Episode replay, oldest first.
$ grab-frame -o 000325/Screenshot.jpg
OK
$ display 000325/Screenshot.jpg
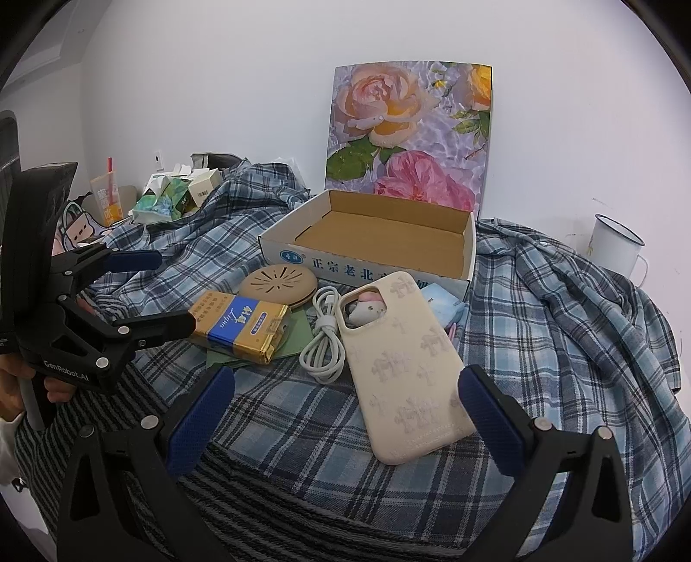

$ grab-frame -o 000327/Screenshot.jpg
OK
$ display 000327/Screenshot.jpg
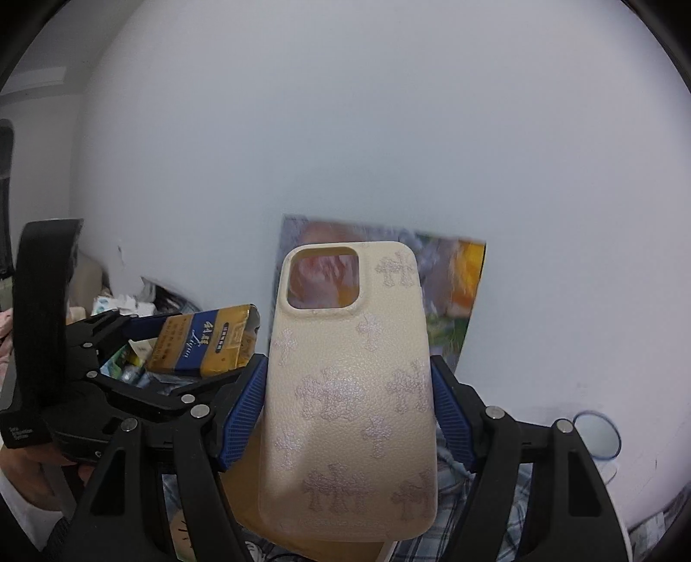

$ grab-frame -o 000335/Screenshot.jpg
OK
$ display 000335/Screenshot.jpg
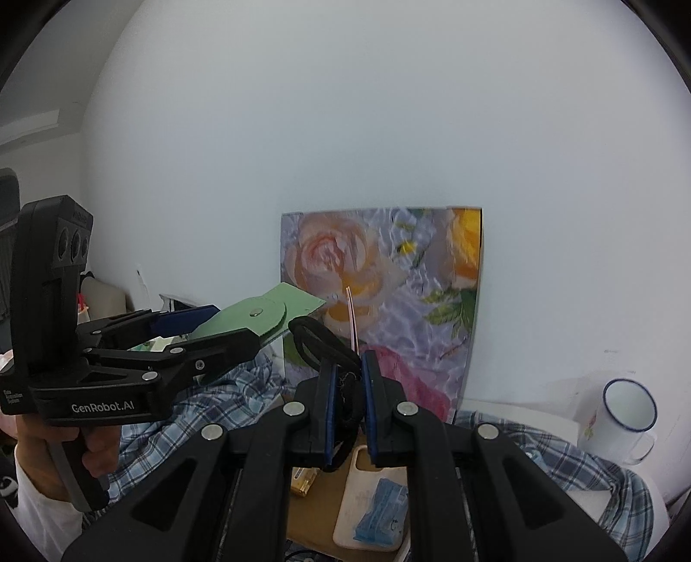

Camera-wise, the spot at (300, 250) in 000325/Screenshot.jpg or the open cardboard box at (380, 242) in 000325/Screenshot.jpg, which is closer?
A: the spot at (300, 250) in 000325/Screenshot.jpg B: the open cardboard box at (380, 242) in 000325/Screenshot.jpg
A
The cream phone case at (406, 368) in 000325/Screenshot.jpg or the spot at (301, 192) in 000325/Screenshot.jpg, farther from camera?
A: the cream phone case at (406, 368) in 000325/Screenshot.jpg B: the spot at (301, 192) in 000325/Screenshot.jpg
B
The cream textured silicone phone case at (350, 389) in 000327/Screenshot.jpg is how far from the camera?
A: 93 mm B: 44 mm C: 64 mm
A
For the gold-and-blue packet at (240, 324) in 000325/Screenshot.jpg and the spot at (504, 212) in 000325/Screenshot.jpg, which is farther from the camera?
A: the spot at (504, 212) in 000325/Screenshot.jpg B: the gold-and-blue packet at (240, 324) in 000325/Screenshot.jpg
A
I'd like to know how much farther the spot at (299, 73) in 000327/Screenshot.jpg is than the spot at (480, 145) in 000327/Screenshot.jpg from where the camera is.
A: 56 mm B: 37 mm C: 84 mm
A
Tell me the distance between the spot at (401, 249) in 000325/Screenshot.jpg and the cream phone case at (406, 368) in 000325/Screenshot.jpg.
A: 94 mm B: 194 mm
B
